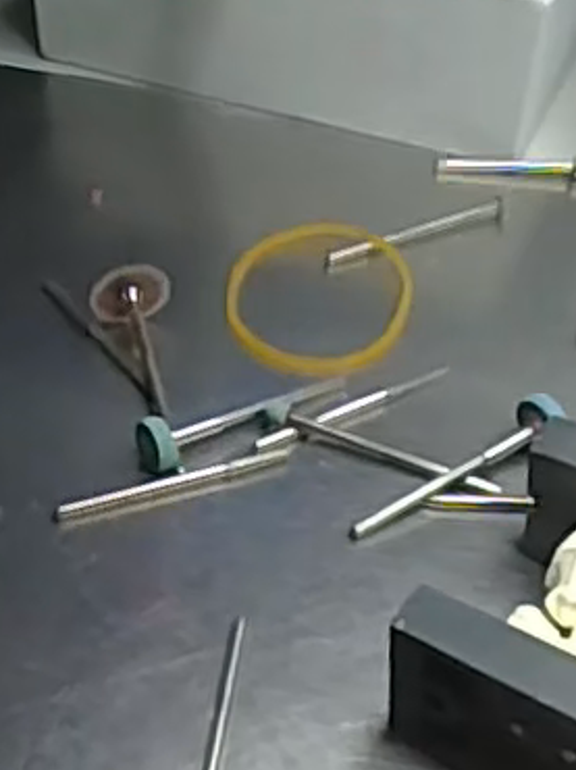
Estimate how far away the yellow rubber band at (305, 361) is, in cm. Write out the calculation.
Edges: (223, 297), (414, 297)
Actual span ≈ 3.9 cm
Apparent span = 414 - 223 = 191 px
Focal length ≈ 1240 px
Distance from the camera = focal length * actual span / apparent span = 1240 * 3.9 / 191 = 25.3 cm
